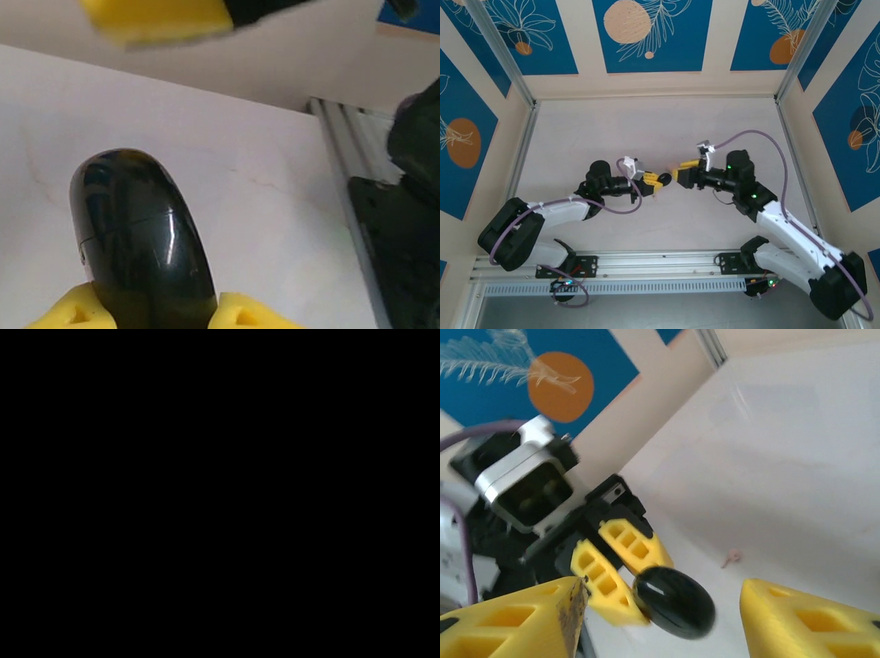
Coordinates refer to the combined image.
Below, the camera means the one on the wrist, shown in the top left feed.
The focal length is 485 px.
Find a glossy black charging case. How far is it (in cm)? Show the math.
Location: (140, 268)
Edge pixels: (95, 289), (203, 248)
Span in pixels = √((203 - 95)² + (289 - 248)²) = 116 px
Physical span ≈ 2.0 cm
Distance = focal length × physical span / span in pixels = 485 × 2.0 / 116 = 8.4 cm
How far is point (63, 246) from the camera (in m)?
0.364
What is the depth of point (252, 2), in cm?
17.5
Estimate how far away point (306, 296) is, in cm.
36.4
